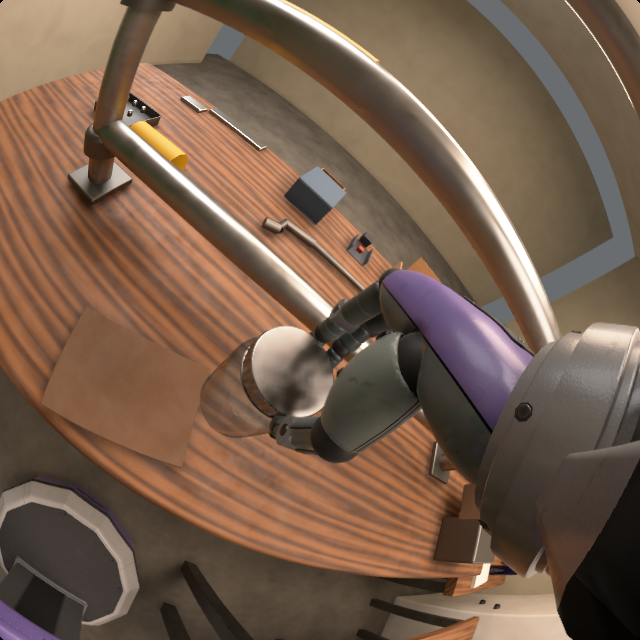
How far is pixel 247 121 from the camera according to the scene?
230.9cm

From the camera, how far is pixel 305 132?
3.016 meters

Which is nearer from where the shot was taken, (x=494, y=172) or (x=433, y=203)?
(x=494, y=172)

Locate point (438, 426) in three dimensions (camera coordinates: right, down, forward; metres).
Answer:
(0.031, 0.028, 0.062)

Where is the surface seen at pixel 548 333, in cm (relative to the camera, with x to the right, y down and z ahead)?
(32.2, 1.9, 28.8)

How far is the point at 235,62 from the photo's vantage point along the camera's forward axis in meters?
2.868

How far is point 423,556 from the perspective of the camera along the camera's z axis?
0.562 metres

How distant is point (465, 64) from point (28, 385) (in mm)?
4574

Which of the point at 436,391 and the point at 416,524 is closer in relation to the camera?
the point at 436,391

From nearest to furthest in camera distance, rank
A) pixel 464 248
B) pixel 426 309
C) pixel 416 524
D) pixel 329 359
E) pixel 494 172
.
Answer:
pixel 426 309, pixel 329 359, pixel 416 524, pixel 494 172, pixel 464 248

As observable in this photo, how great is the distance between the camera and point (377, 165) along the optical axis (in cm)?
361.7

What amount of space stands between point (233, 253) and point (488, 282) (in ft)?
16.409

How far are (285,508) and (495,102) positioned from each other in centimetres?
448.6

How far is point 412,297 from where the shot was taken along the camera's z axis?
95 mm

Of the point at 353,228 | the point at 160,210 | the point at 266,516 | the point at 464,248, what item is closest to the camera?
the point at 266,516

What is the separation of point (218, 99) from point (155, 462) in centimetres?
337.5

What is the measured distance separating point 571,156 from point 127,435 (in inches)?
198.60

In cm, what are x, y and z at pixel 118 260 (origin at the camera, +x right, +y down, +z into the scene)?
(-38.2, -11.3, 40.7)

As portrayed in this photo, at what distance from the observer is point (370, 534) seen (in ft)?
1.652

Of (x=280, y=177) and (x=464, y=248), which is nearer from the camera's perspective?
(x=280, y=177)

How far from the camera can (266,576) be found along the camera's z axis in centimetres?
90.1

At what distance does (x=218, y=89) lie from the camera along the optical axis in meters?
2.270

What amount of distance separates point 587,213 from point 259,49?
577.8 cm
